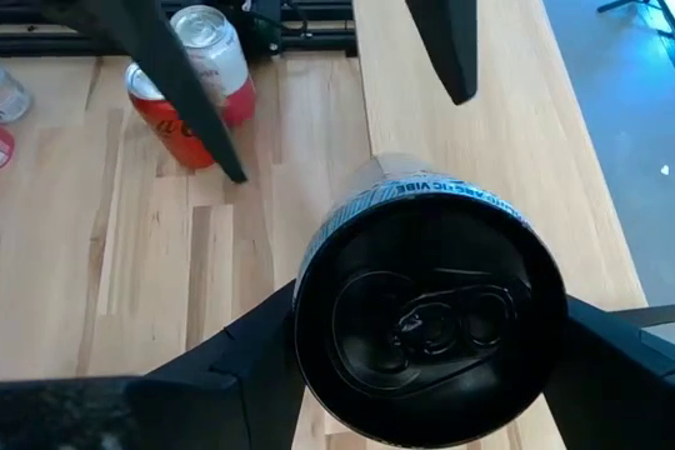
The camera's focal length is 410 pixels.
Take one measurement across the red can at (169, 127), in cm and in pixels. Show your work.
Actual size ≈ 12.3 cm
Edges: (125, 73), (203, 168)
Size in pixels = √((203 − 125)² + (168 − 73)²) = 123 px
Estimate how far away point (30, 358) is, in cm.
38.3
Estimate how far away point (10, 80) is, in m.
0.45
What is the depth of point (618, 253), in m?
0.32
